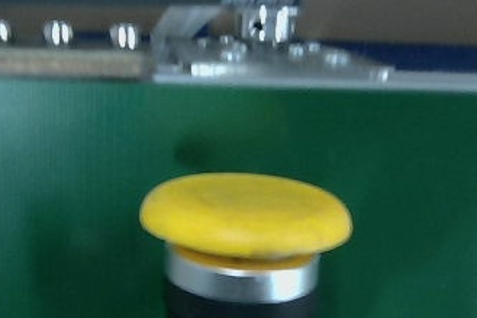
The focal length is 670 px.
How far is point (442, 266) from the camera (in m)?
0.17
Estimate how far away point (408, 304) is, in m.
0.17
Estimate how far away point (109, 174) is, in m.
0.15
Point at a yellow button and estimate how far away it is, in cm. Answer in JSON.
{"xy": [239, 215], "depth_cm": 13.4}
